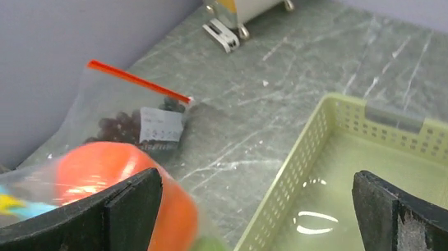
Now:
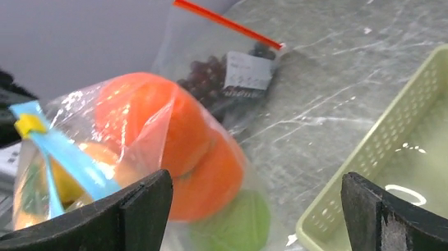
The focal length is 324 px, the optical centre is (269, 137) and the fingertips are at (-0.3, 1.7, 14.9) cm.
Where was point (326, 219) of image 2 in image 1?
out of view
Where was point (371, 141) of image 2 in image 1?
[283, 177]
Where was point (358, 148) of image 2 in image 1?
[273, 184]
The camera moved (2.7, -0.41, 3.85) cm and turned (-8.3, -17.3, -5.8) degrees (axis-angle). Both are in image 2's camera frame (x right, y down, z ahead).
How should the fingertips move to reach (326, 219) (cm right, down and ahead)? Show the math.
Match in image 1: out of view, so can't triangulate
Estimated depth: about 39.0 cm
Right of the camera = (x - centre x) * depth / focal length = (326 - 269) * 39.0 / 324 = 6.9 cm
Down from the camera = (y - centre y) * depth / focal length = (219 - 137) * 39.0 / 324 = 9.9 cm
From the fingertips = (right, down, depth) - fingertips = (6.9, 9.9, 39.0) - (-0.3, 1.7, 14.9) = (7.2, 8.2, 24.1) cm
Would closing now pinch that exact spot? no
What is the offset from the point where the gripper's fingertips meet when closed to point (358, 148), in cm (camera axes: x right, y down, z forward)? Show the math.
Match in image 1: (273, 184)
Lens distortion: small
With the camera's turn undone = (273, 184) rotated by (8.3, 17.3, 5.8) degrees = (371, 143)
Disparity in x = 371 - 358 = 13 px
Pixels from centre = 371 - 269 = 102 px
Depth = (focal length * move right - pixels from centre * move ahead) / disparity = (324 * 2.7 - 102 * 3.85) / 13 = (874.8 - 392.7) / 13 = 482.1 / 13 = 37.1 cm
Right of the camera = (x - centre x) * depth / focal length = (358 - 269) * 37.1 / 324 = 10.2 cm
Down from the camera = (y - centre y) * depth / focal length = (148 - 137) * 37.1 / 324 = 1.3 cm
From the fingertips = (right, down, depth) - fingertips = (10.2, 1.3, 37.1) - (-0.3, 1.7, 14.9) = (10.5, -0.4, 22.2) cm
Would closing now pinch that exact spot? no
